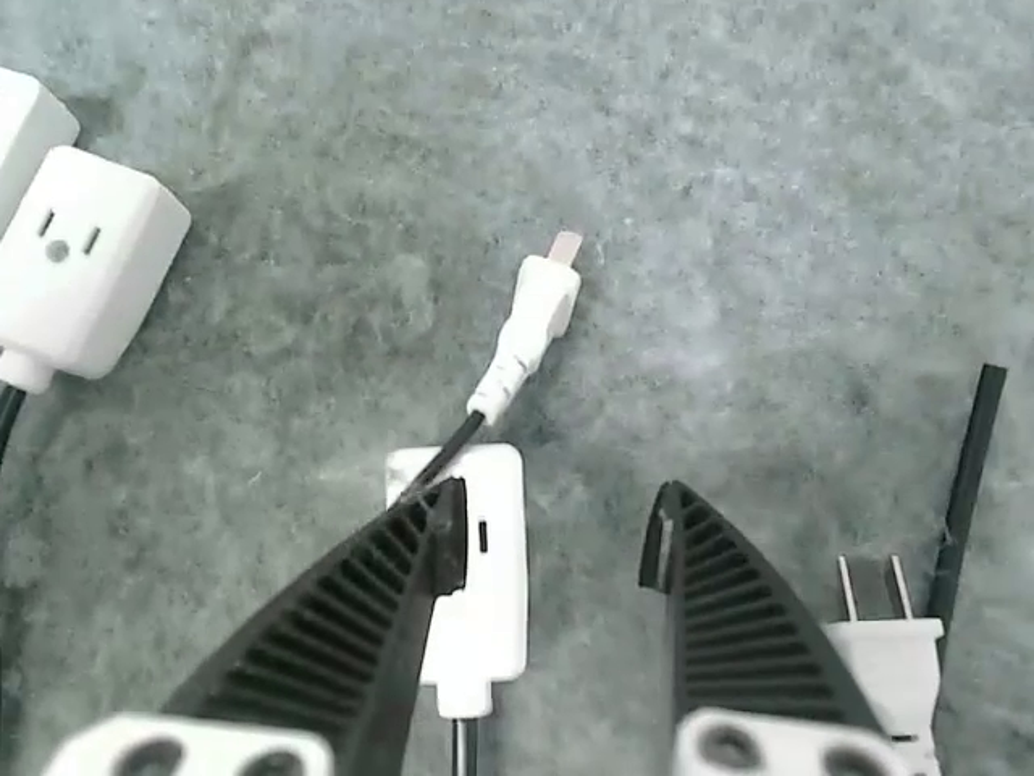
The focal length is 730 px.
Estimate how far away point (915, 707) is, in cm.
15.2
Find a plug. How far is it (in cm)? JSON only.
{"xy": [881, 649], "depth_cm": 15.7}
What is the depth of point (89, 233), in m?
0.17
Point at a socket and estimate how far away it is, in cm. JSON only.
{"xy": [81, 261], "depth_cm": 17.2}
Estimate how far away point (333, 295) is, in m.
0.19
